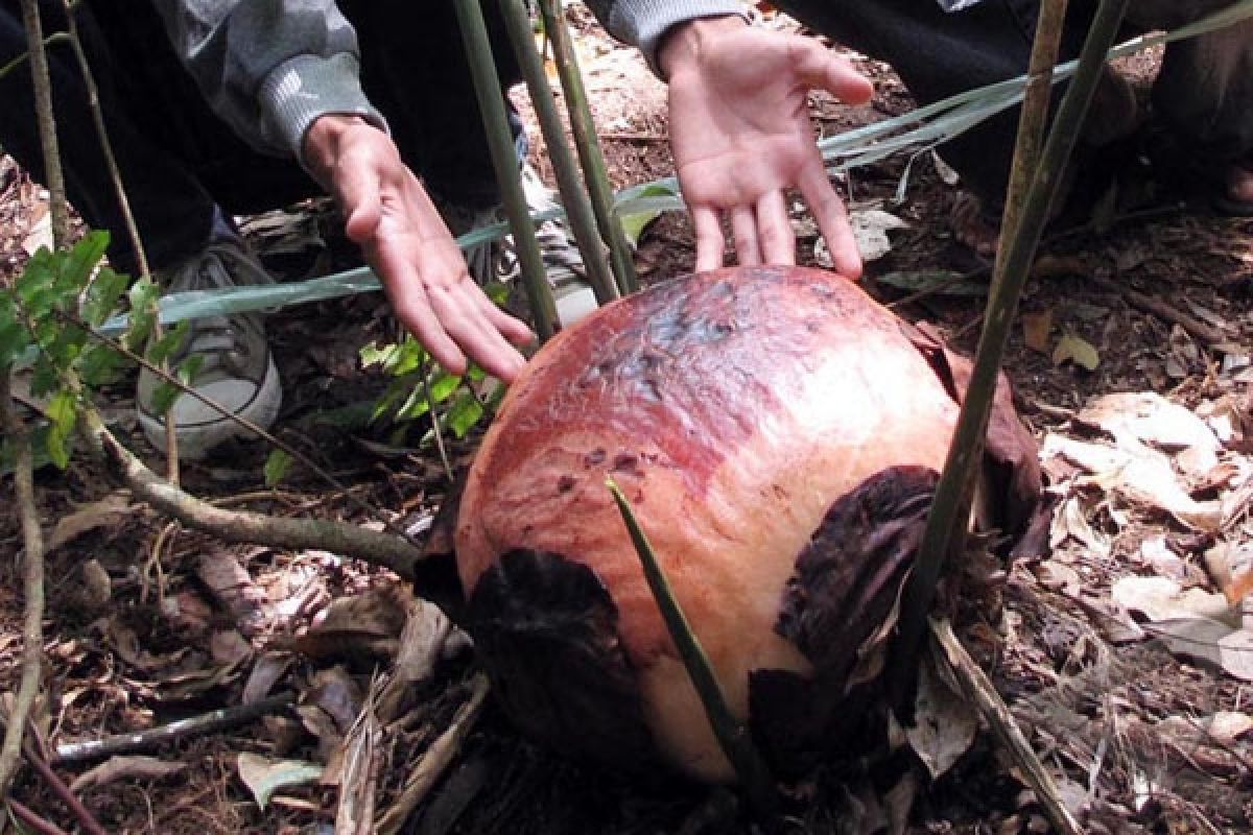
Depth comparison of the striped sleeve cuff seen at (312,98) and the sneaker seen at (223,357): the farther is the sneaker.
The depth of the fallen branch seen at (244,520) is 127 cm.
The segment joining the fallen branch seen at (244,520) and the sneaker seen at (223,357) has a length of 35 cm.
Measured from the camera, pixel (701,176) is 139 cm away.
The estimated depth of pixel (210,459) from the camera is 157 cm.
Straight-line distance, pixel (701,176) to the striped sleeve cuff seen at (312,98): 28 cm.
